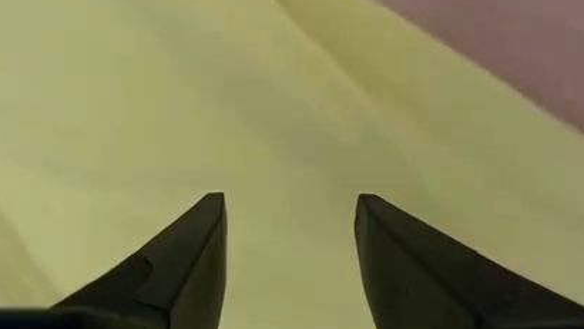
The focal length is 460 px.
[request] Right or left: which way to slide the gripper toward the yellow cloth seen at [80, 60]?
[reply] I'd say left.
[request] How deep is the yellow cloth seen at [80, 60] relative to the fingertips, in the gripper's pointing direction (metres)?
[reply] 0.074 m ahead.
